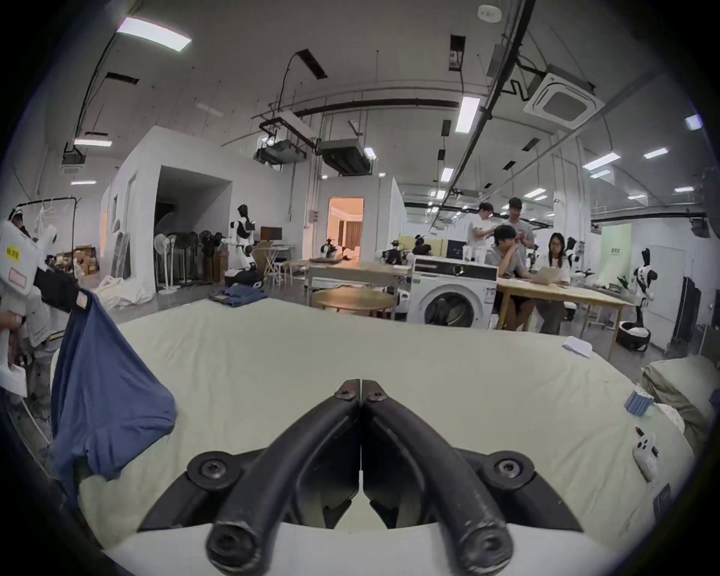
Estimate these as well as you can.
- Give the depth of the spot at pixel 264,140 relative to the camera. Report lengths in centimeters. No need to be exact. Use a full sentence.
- The depth of the spot at pixel 264,140 is 456cm.
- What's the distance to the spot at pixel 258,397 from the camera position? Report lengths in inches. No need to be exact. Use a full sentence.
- From where the picture was taken, the spot at pixel 258,397 is about 15in away.
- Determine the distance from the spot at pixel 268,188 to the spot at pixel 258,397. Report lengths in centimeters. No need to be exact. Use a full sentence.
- The segment joining the spot at pixel 268,188 and the spot at pixel 258,397 has a length of 610cm.
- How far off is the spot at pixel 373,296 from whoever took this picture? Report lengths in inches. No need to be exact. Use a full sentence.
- The range from the camera to the spot at pixel 373,296 is 78in.
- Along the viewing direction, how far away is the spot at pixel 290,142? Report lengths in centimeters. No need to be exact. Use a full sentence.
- From the viewpoint of this photo, the spot at pixel 290,142 is 449cm away.
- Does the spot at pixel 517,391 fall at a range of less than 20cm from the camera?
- No
